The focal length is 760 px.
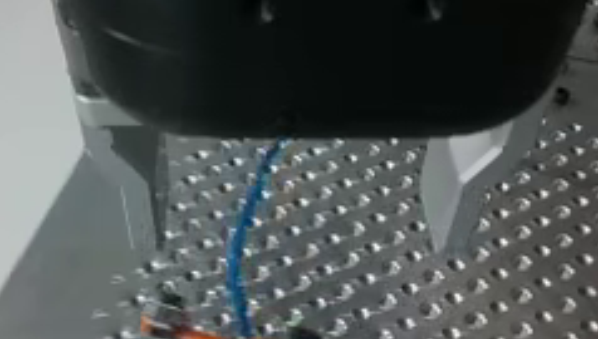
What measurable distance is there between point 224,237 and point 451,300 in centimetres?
11.2

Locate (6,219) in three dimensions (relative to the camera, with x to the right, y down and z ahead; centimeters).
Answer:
(-51.5, 8.8, 130.9)

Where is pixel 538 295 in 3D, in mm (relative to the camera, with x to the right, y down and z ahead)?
(110, 58, 362)

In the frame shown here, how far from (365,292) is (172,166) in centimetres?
12.7

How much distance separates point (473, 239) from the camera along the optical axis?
38.3 cm

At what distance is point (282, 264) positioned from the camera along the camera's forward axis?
0.369m

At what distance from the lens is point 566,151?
0.439 metres

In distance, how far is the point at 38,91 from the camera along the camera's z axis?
59.88 inches

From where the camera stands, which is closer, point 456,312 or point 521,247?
point 456,312

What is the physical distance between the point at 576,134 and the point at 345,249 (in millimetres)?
166

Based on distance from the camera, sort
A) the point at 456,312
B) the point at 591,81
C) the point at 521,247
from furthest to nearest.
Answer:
the point at 591,81 → the point at 521,247 → the point at 456,312

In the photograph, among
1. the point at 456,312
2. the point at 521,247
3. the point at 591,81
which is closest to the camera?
the point at 456,312

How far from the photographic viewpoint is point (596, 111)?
467 millimetres

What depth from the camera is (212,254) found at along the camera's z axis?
1.200 ft

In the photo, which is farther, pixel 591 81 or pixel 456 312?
pixel 591 81

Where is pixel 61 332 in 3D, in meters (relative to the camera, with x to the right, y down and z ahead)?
(-0.105, 0.072, 0.328)

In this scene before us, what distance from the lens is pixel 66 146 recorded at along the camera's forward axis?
143.1 centimetres

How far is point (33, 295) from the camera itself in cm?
34.2

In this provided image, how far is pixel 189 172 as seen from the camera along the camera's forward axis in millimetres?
407

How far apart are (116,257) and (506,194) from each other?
0.204 meters

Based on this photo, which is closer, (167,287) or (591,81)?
(167,287)

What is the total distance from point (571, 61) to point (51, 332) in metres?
0.359

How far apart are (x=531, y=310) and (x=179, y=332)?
0.249 meters
